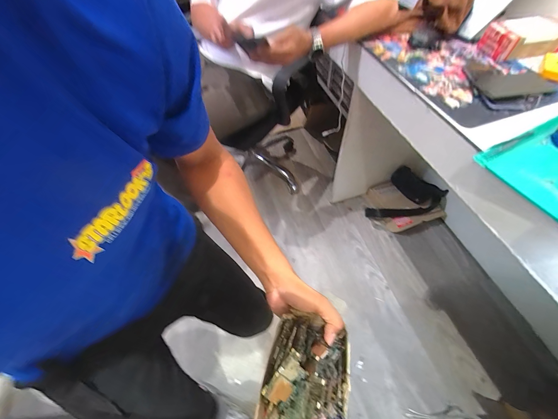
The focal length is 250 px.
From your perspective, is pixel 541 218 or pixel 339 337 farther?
pixel 541 218

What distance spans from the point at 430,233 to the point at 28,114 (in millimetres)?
1423

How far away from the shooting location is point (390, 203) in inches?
51.55

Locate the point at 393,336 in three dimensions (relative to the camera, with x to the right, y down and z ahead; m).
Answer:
(0.469, 0.518, 1.022)

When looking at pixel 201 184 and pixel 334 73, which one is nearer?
pixel 201 184

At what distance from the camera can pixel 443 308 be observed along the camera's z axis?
3.452 ft

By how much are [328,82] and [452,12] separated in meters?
0.70

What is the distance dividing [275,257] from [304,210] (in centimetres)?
97.7

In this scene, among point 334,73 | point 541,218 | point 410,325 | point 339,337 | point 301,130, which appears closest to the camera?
point 339,337

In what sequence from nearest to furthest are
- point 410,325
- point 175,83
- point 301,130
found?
point 175,83
point 410,325
point 301,130

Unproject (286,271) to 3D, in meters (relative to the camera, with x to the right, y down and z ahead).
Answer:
(0.012, 0.098, 0.397)

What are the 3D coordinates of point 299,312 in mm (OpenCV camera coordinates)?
(32, 163, 396)

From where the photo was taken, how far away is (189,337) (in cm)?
103.0

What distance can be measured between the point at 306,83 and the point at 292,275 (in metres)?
1.25

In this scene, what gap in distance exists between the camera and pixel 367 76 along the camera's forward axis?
28.00 inches

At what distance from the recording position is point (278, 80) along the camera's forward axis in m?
0.87

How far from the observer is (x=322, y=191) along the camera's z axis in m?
1.46

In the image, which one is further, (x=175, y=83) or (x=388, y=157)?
(x=388, y=157)

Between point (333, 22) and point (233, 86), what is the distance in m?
0.40

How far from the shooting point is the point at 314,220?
4.330 feet

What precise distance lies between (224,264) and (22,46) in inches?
21.02

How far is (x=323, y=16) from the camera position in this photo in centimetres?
84.8

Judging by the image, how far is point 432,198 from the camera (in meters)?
1.24
